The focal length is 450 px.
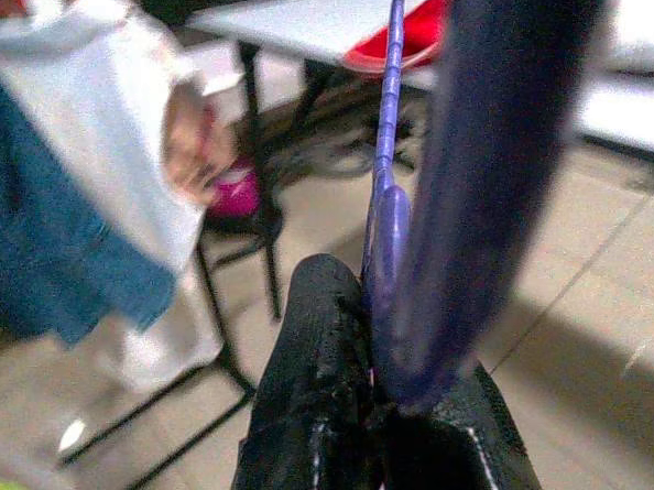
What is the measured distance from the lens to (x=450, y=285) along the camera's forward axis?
0.071 m

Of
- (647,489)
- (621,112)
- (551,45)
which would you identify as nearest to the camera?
(551,45)

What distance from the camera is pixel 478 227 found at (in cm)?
6.9

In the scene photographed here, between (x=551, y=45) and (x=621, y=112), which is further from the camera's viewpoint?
(x=621, y=112)

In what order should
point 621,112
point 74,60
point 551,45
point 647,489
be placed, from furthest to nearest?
point 647,489 > point 74,60 > point 621,112 > point 551,45

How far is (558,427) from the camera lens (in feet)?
2.912

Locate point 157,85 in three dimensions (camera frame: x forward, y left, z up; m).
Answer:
(0.484, 0.185, 0.175)

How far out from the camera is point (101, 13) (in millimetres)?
445

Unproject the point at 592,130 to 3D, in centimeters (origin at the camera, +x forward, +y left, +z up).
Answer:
(33.9, -20.4, 8.8)

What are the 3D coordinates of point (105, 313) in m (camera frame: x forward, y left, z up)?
(0.554, 0.276, -0.085)

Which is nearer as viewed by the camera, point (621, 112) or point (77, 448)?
point (621, 112)

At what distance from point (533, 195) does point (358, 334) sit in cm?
3.5

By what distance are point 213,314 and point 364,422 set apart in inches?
30.88

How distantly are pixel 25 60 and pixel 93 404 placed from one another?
0.749m

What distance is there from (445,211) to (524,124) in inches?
0.67

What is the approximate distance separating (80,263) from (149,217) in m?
0.103

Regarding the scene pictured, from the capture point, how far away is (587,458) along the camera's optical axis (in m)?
0.846

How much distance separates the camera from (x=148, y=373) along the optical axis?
0.740 m

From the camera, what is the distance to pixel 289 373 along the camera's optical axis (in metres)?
0.062

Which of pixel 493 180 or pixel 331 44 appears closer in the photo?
pixel 493 180

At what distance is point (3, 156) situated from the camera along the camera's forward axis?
408mm

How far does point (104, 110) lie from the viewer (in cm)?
49.6
